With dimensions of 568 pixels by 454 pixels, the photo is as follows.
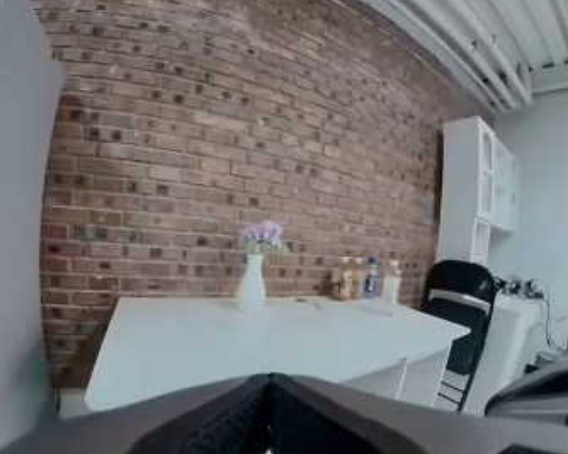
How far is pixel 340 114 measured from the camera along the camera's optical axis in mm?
1267

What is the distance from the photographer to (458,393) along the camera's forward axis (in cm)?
119.9

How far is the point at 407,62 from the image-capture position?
5.118 feet

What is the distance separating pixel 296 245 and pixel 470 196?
3.992 ft

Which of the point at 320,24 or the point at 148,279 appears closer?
the point at 148,279

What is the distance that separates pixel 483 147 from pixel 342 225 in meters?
1.229

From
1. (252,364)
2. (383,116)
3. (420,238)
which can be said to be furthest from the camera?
(420,238)

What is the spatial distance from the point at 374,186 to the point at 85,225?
1.368m

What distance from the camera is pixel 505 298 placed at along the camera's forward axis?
145.3 centimetres

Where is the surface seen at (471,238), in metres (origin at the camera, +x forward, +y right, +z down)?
(1.431, 1.184, 0.054)

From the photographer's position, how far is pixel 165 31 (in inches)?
33.34

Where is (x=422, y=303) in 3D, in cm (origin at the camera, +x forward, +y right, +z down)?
(161.0, 96.1, 51.1)

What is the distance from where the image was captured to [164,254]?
34.91 inches

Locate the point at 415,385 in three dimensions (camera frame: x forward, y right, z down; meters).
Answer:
(0.938, 0.588, 0.679)

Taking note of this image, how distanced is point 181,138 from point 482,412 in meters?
2.146

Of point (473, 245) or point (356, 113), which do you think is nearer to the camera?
point (356, 113)

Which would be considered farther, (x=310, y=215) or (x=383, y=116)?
(x=383, y=116)

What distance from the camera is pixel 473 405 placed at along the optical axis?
45.38 inches

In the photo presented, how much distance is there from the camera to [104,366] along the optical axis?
0.392m

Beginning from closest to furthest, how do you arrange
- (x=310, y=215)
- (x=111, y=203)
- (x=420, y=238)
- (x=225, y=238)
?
(x=111, y=203) → (x=225, y=238) → (x=310, y=215) → (x=420, y=238)

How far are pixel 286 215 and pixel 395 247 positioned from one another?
786 millimetres

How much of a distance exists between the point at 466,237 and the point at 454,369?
2.671ft

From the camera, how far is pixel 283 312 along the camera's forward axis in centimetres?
91.3
